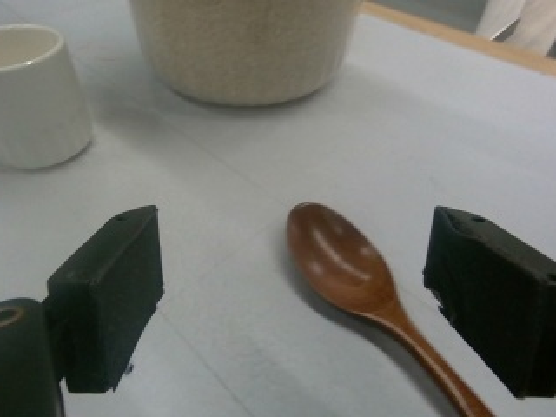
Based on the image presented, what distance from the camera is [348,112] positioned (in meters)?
0.299

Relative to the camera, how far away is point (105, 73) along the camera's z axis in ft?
1.060

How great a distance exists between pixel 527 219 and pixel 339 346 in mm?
146

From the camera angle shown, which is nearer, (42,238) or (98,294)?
(98,294)

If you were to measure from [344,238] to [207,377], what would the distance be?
3.53 inches

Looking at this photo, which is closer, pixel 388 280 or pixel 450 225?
pixel 450 225

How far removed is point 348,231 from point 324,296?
0.037 meters

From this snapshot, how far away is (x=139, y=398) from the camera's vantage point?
147 mm

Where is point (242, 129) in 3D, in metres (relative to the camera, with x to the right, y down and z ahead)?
(-0.026, -0.058, 0.276)

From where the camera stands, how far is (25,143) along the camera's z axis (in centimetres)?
21.3

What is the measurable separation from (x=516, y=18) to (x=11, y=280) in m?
2.448

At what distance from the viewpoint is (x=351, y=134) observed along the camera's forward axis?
0.278 m

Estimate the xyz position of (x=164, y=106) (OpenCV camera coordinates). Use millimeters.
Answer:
(-89, -80, 292)

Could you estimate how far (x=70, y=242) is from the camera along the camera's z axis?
19.7 cm

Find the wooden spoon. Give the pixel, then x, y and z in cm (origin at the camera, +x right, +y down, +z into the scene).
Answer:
[344, 264], at (3.1, 2.7, 18.1)

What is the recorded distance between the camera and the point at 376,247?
208 mm

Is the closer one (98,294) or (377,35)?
(98,294)

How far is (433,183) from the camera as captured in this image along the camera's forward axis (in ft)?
0.810
